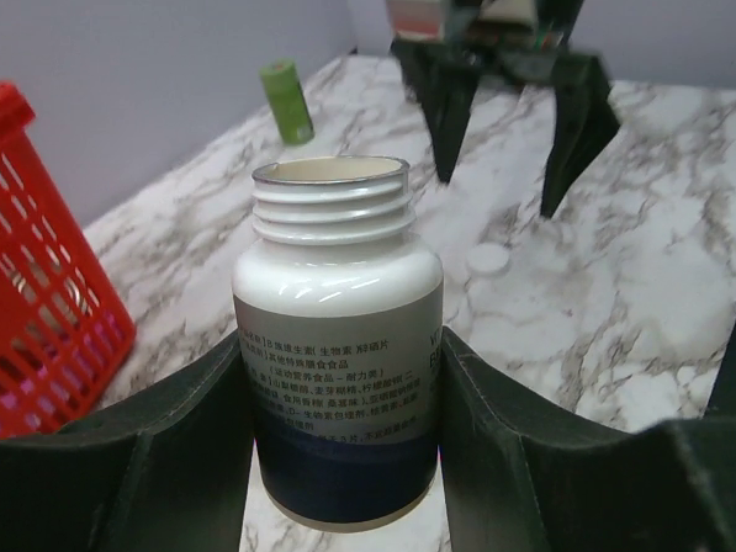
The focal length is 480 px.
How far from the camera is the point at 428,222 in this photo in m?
0.513

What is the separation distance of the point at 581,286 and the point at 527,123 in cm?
28.6

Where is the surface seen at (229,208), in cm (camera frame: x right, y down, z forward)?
(-17.5, -8.5, 61.1)

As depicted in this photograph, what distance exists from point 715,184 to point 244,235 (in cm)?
49.6

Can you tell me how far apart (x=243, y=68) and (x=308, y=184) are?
770 mm

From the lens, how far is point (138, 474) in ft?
0.220

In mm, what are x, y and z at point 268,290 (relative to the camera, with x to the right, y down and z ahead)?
(-20, 3, 97)

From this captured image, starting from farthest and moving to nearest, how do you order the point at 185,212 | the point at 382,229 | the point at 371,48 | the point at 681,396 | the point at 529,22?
the point at 371,48 → the point at 185,212 → the point at 681,396 → the point at 529,22 → the point at 382,229

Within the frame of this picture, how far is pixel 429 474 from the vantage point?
123mm

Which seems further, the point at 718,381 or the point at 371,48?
the point at 371,48

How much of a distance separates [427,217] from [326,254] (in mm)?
433

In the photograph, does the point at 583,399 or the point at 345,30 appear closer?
the point at 583,399

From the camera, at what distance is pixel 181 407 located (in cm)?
8.6

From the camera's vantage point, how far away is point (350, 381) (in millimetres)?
100

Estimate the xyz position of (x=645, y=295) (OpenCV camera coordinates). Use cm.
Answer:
(22.8, 1.6, 39.3)

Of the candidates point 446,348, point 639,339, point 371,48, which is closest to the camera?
point 446,348

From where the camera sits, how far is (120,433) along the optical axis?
7.2cm

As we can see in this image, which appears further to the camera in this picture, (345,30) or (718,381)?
(345,30)

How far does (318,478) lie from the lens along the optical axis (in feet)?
0.358

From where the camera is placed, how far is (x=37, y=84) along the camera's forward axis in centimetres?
56.0

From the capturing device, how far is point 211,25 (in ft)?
2.302

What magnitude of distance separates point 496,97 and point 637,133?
0.203 meters

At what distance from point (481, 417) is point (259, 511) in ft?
0.975
